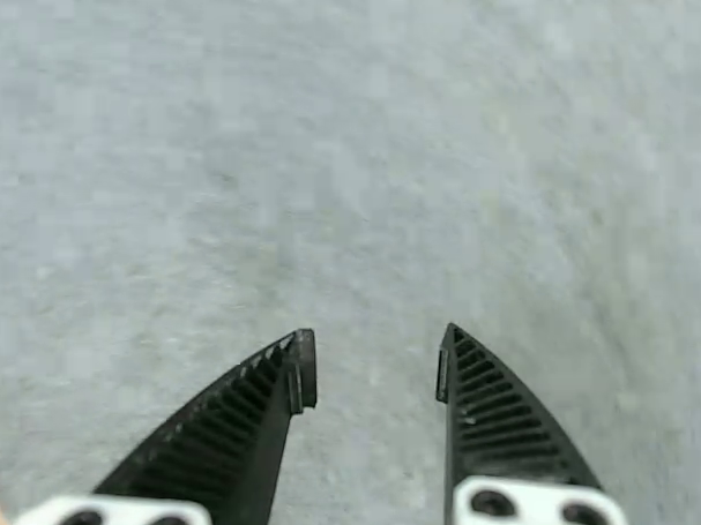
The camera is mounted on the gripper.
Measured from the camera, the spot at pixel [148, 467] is 8 cm away.
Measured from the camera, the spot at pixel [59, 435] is 24 cm away.
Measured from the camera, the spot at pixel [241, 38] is 23 cm away.
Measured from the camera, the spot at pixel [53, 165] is 23 cm away.
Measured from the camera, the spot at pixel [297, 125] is 24 cm away.
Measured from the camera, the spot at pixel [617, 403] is 26 cm away.
